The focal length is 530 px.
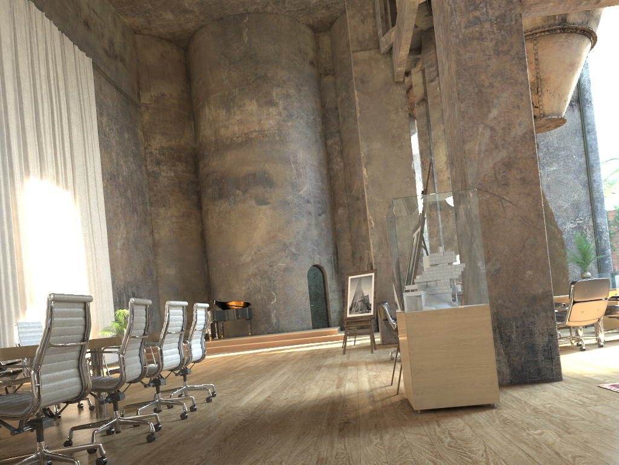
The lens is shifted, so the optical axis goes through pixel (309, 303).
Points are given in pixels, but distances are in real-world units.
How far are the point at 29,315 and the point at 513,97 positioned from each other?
400 inches

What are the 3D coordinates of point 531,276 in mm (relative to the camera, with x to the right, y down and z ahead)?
(1916, -242, 4595)

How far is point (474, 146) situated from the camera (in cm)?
465

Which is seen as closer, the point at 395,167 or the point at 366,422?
the point at 366,422

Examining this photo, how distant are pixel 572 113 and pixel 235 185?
36.6 ft

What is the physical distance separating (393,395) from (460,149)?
7.48 feet

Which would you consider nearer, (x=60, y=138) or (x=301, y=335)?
(x=60, y=138)

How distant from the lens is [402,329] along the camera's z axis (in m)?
4.02

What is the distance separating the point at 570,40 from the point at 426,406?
759cm

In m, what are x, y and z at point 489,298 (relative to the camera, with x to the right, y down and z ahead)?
(1.57, -0.05, 4.62)

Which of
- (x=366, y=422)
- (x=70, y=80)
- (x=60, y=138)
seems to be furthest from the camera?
(x=70, y=80)

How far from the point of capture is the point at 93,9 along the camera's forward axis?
16.0 m

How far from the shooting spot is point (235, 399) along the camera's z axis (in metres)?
5.42

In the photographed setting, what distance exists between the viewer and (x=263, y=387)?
6250 millimetres

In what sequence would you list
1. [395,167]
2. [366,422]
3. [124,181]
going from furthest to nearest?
[124,181] > [395,167] > [366,422]

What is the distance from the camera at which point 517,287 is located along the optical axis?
4.60 metres

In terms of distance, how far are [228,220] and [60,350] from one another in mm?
16250

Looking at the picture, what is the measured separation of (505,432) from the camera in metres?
3.00

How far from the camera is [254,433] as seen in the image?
3.68 meters

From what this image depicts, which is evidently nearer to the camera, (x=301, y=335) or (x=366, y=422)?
(x=366, y=422)

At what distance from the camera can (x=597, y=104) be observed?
16107 mm

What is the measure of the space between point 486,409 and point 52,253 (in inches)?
436

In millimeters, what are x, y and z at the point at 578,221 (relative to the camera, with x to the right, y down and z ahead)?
(5465, -1685, 10780)
